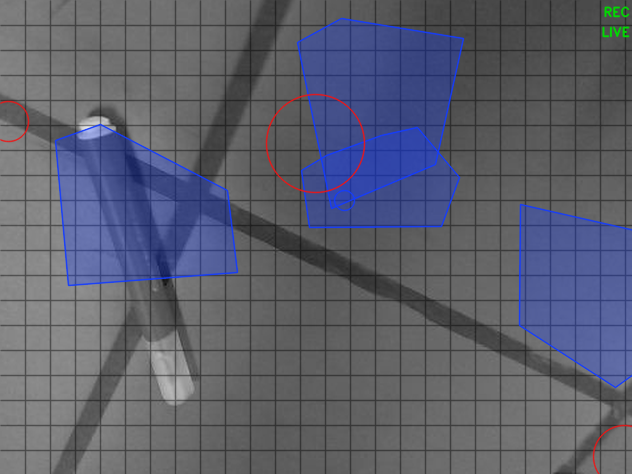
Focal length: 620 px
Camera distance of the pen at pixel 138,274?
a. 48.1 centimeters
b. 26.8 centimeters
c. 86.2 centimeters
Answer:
b
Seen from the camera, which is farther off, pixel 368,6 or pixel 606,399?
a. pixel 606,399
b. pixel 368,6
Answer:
a
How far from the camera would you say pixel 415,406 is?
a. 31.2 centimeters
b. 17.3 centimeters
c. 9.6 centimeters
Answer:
a
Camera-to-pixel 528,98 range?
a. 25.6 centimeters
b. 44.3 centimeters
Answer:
a
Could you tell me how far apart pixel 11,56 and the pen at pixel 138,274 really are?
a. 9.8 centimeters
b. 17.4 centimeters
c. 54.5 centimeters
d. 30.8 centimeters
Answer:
a
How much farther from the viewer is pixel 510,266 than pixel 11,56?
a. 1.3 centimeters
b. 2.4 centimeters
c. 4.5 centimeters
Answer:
c
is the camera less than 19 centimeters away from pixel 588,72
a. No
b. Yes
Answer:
a
